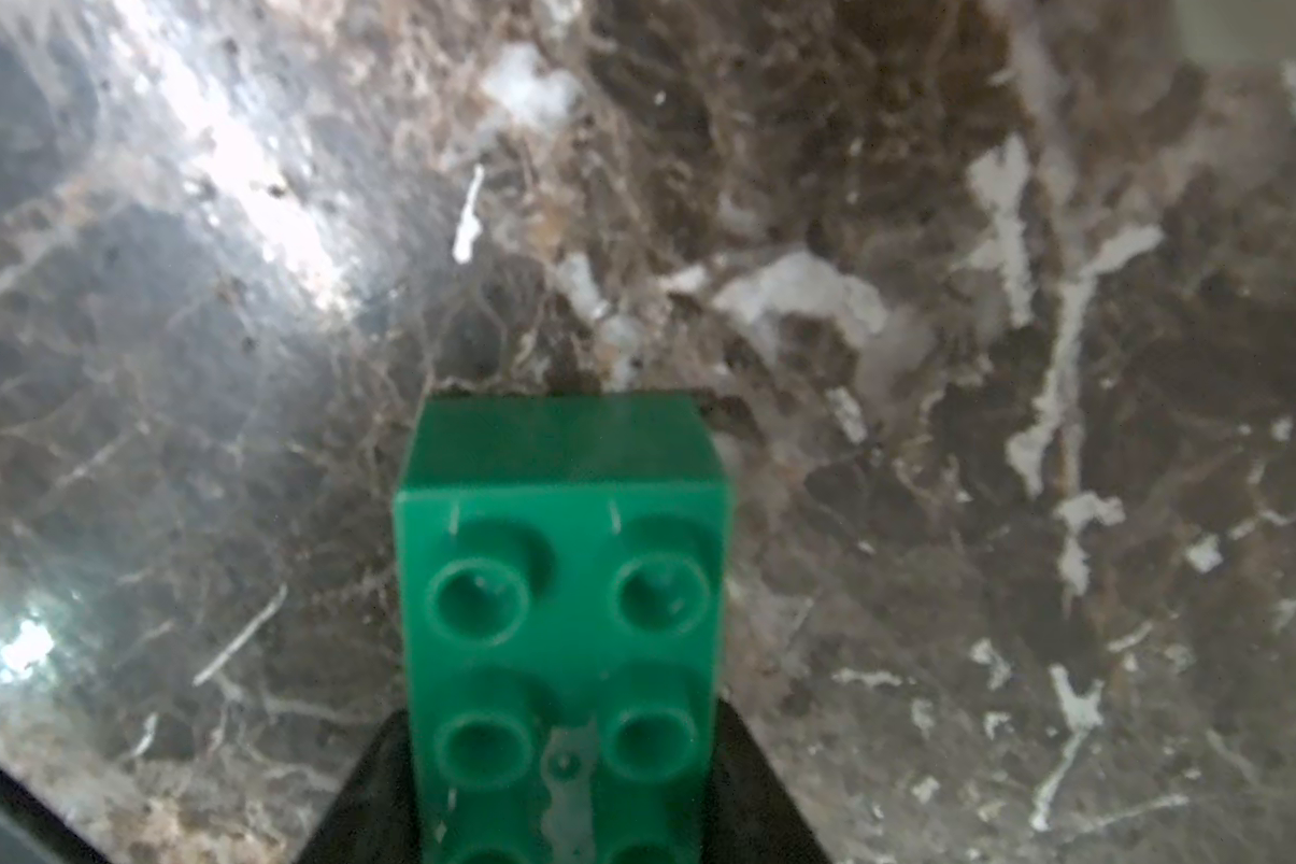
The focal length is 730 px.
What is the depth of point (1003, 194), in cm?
7.9
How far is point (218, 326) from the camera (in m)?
0.079
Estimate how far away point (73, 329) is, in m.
0.078
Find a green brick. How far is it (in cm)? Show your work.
Pixel: (558, 501)
Edge pixels: (409, 689), (714, 689)
Size in the image = 714 - 409 = 305 px
Actual size ~ 3.1 cm
Distance = focal length * actual size / size in the image = 730 * 3.1 / 305 = 7.4 cm
